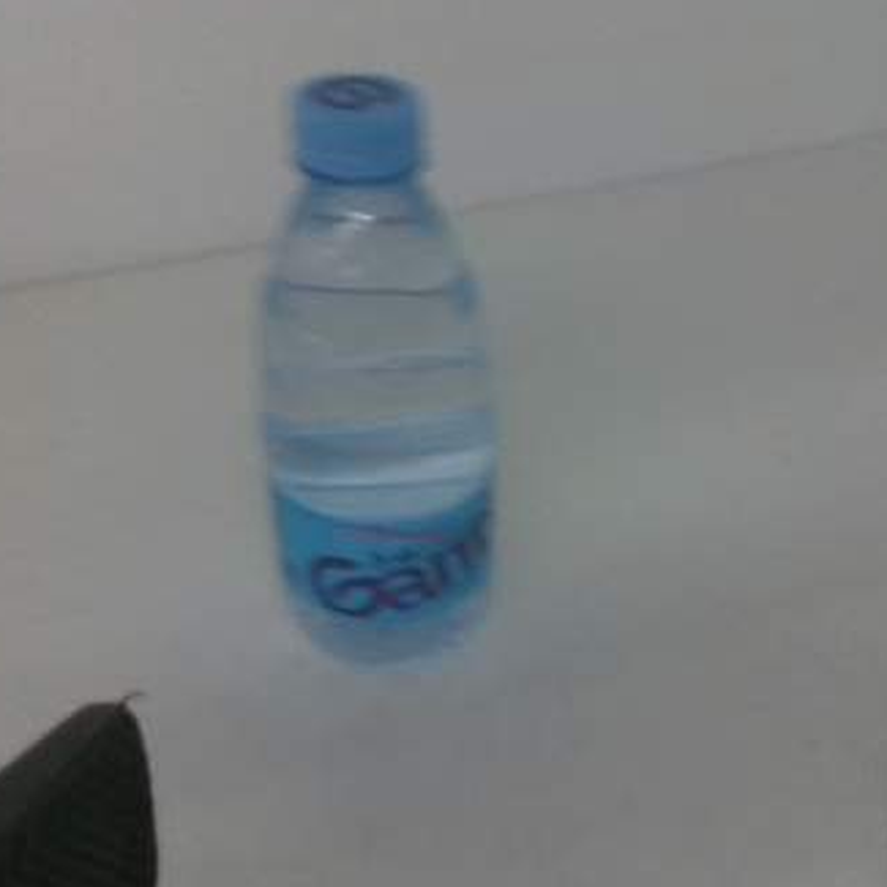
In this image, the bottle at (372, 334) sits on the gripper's left.
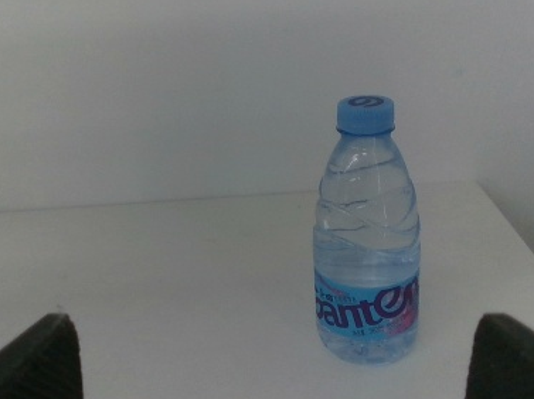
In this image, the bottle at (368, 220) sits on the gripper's right.
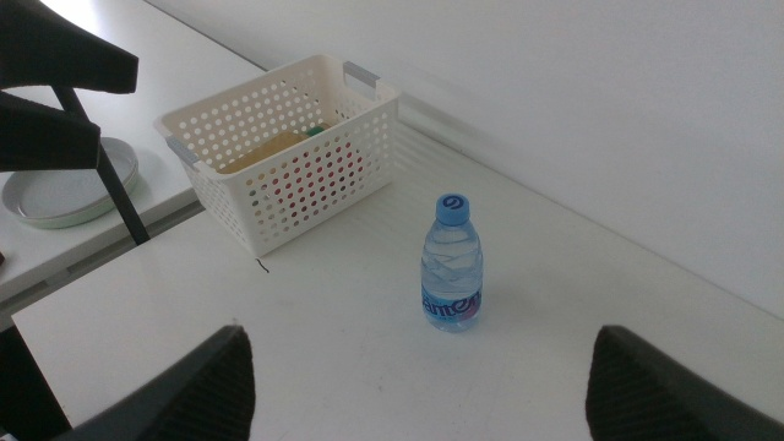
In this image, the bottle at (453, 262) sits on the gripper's right.
